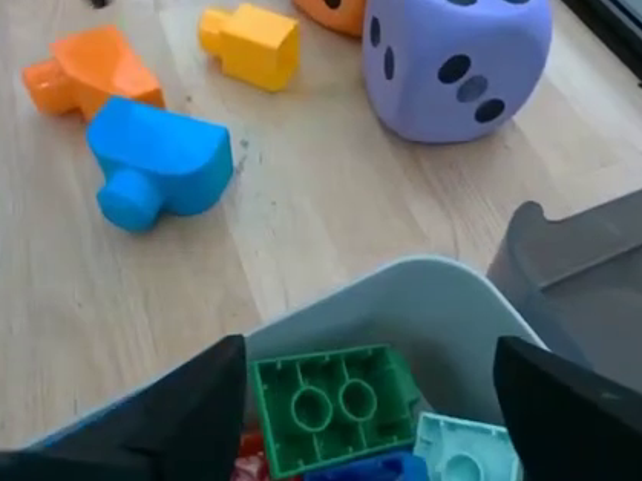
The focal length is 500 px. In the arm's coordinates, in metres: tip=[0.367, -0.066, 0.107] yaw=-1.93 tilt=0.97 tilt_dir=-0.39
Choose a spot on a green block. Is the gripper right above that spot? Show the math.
Green block: at (328, 406)
Spot straight below the gripper: (355, 420)
Gap right in the image ≈ -0.009 m
Gap up in the image ≈ 0.003 m
Image right, in the arm's axes = (cos(yaw), sin(yaw)) = (cos(-1.93), sin(-1.93)) = (-0.352, -0.936)
Image up, in the arm's axes = (-sin(yaw), cos(yaw)) = (0.936, -0.352)
Move = gap right * image right + gap up * image up = -0.009 * (-0.352, -0.936) + 0.003 * (0.936, -0.352) = (0.006, 0.007) m
New position = tip + move = (0.367, -0.066) + (0.006, 0.007) = (0.373, -0.059) m
Length of the move = sqrt(0.006^2 + 0.007^2) = 0.009 m
Lined up (within 0.02 m)? 0.009 < 0.02, so yes
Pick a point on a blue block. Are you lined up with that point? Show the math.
Blue block: at (158, 158)
Spot straight below the gripper: (355, 420)
Gap right in the image ≈ -0.085 m
Gap up in the image ≈ 0.123 m
Image right, in the arm's axes = (cos(yaw), sin(yaw)) = (cos(-1.93), sin(-1.93)) = (-0.352, -0.936)
Image up, in the arm's axes = (-sin(yaw), cos(yaw)) = (0.936, -0.352)
Move = gap right * image right + gap up * image up = -0.085 * (-0.352, -0.936) + 0.123 * (0.936, -0.352) = (0.145, 0.036) m
New position = tip + move = (0.367, -0.066) + (0.145, 0.036) = (0.512, -0.030) m
Length of the move = sqrt(0.145^2 + 0.036^2) = 0.149 m
Lined up (within 0.02 m)? 0.149 >= 0.02, so no
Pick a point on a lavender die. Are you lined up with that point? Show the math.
Lavender die: at (455, 60)
Spot straight below the gripper: (355, 420)
Gap right in the image ≈ 0.052 m
Gap up in the image ≈ 0.171 m
Image right, in the arm's axes = (cos(yaw), sin(yaw)) = (cos(-1.93), sin(-1.93)) = (-0.352, -0.936)
Image up, in the arm's axes = (-sin(yaw), cos(yaw)) = (0.936, -0.352)
Move = gap right * image right + gap up * image up = 0.052 * (-0.352, -0.936) + 0.171 * (0.936, -0.352) = (0.142, -0.109) m
New position = tip + move = (0.367, -0.066) + (0.142, -0.109) = (0.509, -0.175) m
Length of the move = sqrt(0.142^2 + (-0.109)^2) = 0.179 m
Lined up (within 0.02 m)? 0.179 >= 0.02, so no
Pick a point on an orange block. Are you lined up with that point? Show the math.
Orange block: at (83, 71)
Spot straight below the gripper: (355, 420)
Gap right in the image ≈ -0.133 m
Gap up in the image ≈ 0.182 m
Image right, in the arm's axes = (cos(yaw), sin(yaw)) = (cos(-1.93), sin(-1.93)) = (-0.352, -0.936)
Image up, in the arm's axes = (-sin(yaw), cos(yaw)) = (0.936, -0.352)
Move = gap right * image right + gap up * image up = -0.133 * (-0.352, -0.936) + 0.182 * (0.936, -0.352) = (0.217, 0.060) m
New position = tip + move = (0.367, -0.066) + (0.217, 0.060) = (0.584, -0.006) m
Length of the move = sqrt(0.217^2 + 0.060^2) = 0.225 m
Lined up (within 0.02 m)? 0.225 >= 0.02, so no
